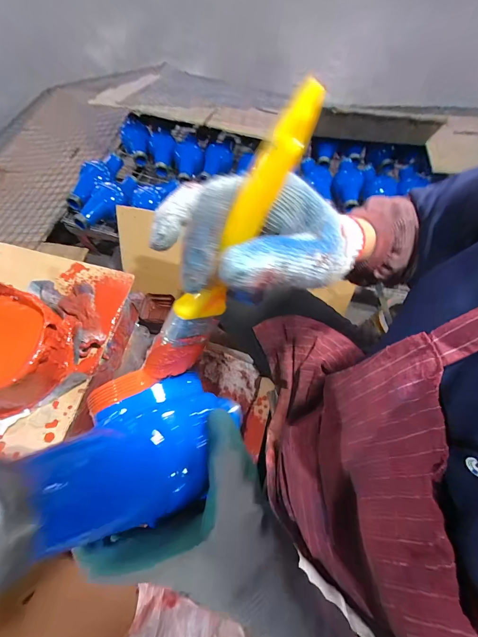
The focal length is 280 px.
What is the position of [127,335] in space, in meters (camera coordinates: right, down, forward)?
(-0.237, 0.036, 0.601)

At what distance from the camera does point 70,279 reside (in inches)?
20.24

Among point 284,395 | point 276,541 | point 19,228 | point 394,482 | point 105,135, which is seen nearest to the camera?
point 276,541

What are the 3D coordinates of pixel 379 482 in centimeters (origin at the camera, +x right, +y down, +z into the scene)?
(10.5, 12.3, 21.1)

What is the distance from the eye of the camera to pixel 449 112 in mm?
828

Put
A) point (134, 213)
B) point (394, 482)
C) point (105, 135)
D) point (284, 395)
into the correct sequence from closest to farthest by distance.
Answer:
point (394, 482) < point (284, 395) < point (134, 213) < point (105, 135)

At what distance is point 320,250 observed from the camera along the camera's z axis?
150mm

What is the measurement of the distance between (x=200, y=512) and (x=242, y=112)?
1008 millimetres

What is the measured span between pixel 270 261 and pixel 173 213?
7.9 centimetres

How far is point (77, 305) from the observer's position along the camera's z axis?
18.55 inches

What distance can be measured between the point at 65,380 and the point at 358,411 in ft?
1.298

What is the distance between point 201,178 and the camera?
3.169 feet

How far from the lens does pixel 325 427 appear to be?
296mm

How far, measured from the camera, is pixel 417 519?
0.576ft

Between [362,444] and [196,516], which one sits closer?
[196,516]

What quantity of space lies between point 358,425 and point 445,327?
103mm

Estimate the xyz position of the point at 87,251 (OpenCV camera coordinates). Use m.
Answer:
(-0.496, -0.221, 0.927)

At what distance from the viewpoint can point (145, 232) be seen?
0.791 metres

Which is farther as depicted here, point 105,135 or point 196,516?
point 105,135

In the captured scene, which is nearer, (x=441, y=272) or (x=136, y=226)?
(x=441, y=272)

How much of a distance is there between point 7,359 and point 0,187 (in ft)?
3.689

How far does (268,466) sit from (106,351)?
34.6 cm

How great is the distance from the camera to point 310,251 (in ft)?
0.487
